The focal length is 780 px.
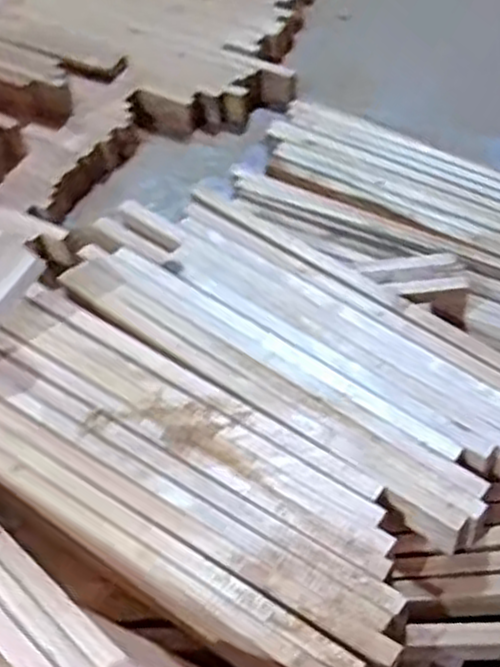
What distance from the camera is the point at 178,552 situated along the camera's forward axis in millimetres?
621

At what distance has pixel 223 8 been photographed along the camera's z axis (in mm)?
1367

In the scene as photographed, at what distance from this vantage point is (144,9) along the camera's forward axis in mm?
1418

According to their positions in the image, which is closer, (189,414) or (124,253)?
(189,414)

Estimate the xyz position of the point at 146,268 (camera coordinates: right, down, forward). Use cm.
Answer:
(-10.5, -6.5, 83.7)

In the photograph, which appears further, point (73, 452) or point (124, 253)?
point (124, 253)

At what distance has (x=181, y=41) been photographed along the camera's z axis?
132.2 centimetres

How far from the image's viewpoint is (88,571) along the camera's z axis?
25.97 inches

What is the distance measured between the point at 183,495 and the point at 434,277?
395mm

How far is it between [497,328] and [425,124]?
1.857ft

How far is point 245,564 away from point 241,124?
78.7cm

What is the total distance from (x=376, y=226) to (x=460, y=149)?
338mm

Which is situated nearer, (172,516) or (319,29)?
(172,516)

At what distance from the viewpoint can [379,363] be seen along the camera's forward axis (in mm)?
725

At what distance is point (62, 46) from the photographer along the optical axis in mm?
1299

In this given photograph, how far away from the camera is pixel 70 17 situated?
1376 millimetres

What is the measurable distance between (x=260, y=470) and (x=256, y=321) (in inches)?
6.64

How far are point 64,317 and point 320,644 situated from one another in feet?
1.364

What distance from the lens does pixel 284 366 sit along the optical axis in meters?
0.733

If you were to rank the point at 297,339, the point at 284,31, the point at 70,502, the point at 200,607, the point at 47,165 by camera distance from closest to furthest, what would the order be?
the point at 200,607 < the point at 70,502 < the point at 297,339 < the point at 47,165 < the point at 284,31

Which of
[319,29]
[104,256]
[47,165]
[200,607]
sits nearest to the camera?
[200,607]

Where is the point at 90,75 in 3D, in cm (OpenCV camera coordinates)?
(-22.7, -37.2, 121.4)

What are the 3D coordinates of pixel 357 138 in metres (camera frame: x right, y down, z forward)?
(0.153, -0.269, 1.100)
